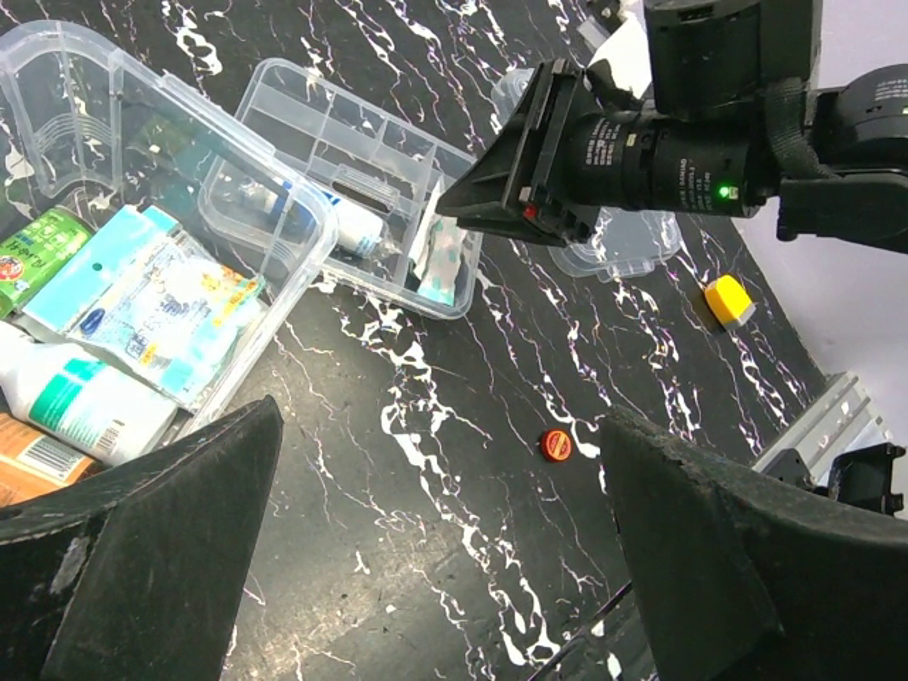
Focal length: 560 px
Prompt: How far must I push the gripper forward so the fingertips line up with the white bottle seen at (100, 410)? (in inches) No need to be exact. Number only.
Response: 3

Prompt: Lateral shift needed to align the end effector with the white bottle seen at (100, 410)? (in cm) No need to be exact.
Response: 17 left

